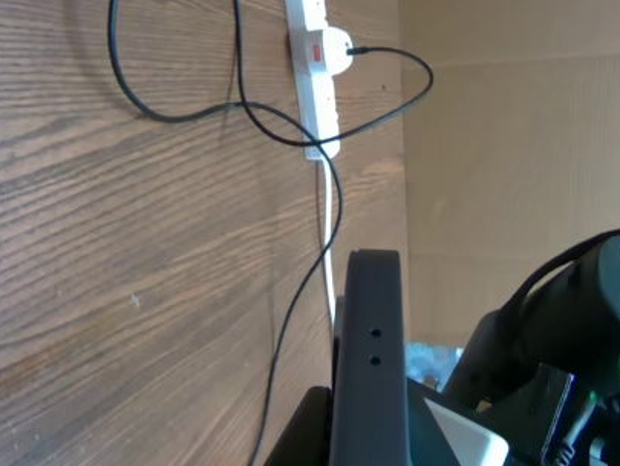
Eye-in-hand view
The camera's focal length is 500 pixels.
Of the surface at (600, 385) and the surface at (600, 223), the one nearer the lens is the surface at (600, 385).
Between the surface at (86, 446) and the surface at (181, 311), the one closer to the camera is the surface at (86, 446).
As the crow flies, the surface at (600, 223) to the surface at (486, 310) is 28.2 cm.
The Euclidean distance from the surface at (37, 442) to the surface at (600, 385) measures 31.9 cm.
